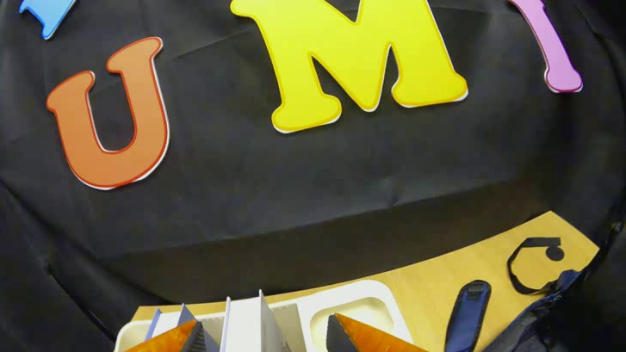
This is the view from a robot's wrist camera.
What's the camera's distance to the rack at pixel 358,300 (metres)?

0.255 m

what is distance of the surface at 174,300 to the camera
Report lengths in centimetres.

49.3 cm

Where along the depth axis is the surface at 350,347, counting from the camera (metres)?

0.098 m

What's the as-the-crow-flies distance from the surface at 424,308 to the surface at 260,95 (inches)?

18.9 in

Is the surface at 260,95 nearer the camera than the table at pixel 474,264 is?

yes

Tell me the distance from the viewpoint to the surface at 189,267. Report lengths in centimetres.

46.3 cm

